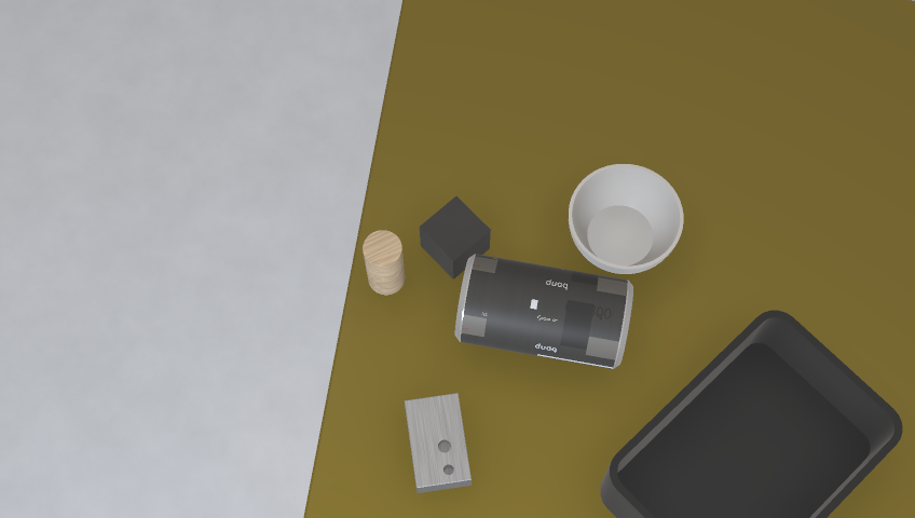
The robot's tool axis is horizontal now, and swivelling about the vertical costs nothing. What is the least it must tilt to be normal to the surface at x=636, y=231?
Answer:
~90 deg
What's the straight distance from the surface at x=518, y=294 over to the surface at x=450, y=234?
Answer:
~8.0 cm
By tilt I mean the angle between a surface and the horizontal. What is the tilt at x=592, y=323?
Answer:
~24 deg
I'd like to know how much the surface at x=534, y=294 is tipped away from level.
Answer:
~0 deg
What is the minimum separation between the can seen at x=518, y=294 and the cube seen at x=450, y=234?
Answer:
~0.6 cm
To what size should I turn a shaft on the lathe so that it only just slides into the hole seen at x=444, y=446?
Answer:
~0.9 cm
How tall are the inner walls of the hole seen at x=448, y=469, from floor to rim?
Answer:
~1.1 cm
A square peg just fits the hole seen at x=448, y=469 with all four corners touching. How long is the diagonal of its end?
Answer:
~0.8 cm
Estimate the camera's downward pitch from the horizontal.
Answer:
~68 deg
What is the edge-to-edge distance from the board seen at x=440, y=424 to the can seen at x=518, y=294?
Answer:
~3.7 cm
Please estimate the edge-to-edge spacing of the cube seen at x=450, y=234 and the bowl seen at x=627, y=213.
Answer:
~5.9 cm
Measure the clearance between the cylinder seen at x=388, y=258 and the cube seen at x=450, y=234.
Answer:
~2.3 cm
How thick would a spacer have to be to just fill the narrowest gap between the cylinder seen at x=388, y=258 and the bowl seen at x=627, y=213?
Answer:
~12.6 cm
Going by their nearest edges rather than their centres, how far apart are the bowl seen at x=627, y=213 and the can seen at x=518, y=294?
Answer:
~0.6 cm
